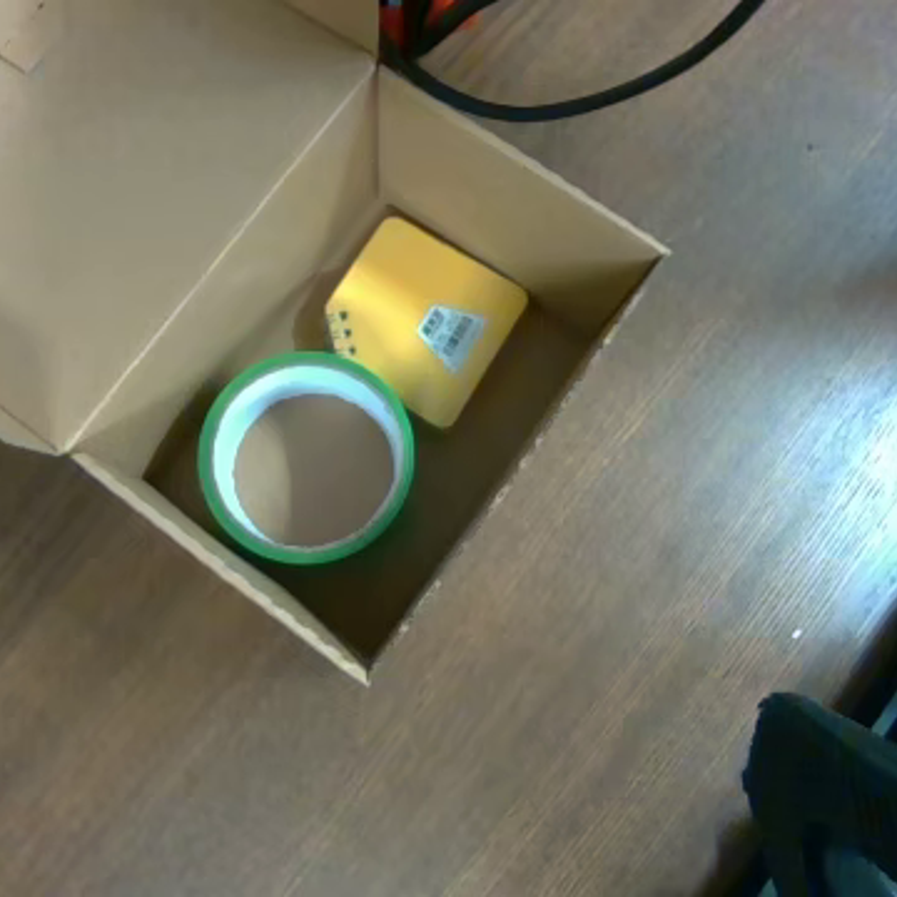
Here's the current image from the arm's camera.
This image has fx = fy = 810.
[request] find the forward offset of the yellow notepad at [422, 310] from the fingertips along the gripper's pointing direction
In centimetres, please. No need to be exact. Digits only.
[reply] 30
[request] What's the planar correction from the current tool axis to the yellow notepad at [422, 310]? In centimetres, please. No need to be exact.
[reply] 3 right, 4 down
